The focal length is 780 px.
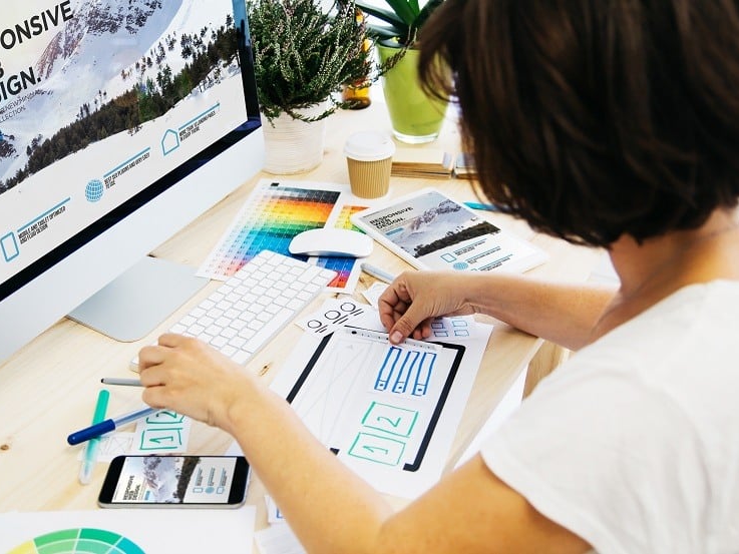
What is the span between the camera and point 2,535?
2.48ft

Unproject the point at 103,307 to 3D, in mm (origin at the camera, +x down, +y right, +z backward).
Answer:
(42, -372, -1088)

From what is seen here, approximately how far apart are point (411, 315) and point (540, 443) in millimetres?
408

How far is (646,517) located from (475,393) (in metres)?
0.34

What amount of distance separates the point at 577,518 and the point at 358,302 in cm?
55

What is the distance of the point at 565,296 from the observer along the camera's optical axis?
3.32 feet

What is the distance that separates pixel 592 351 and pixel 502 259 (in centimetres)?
54

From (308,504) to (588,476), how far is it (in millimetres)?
259

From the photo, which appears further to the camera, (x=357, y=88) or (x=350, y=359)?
(x=357, y=88)

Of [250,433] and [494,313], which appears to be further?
[494,313]

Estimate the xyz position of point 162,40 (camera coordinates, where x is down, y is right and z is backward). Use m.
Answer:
(-0.31, -0.27, -1.02)

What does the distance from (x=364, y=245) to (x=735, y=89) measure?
67cm

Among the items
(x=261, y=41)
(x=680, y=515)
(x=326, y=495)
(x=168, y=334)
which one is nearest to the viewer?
(x=680, y=515)

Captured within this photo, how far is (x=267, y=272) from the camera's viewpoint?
1.15 meters

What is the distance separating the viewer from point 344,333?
102 centimetres

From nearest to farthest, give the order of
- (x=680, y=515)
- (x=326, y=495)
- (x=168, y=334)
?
(x=680, y=515) → (x=326, y=495) → (x=168, y=334)

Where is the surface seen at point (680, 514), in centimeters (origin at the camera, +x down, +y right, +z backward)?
(18, 24, -60)

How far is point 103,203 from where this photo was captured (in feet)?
3.18

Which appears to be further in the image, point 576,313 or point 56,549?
point 576,313

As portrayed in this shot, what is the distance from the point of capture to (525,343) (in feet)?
3.31

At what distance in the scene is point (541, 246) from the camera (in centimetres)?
123

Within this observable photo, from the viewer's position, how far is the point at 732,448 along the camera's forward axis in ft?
1.95

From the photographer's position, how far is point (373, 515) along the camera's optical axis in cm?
70
